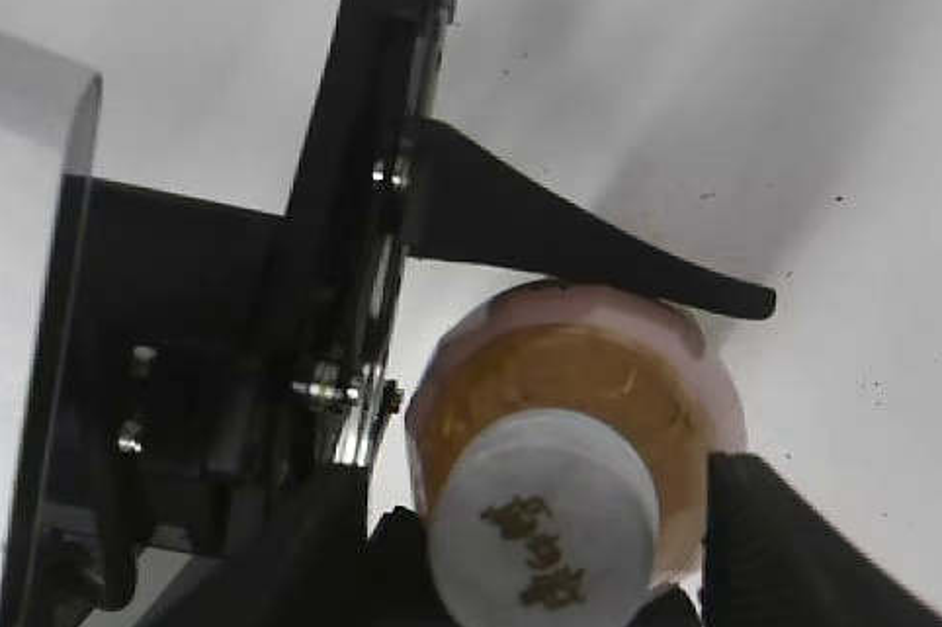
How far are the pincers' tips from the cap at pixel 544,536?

roughly 15 millimeters

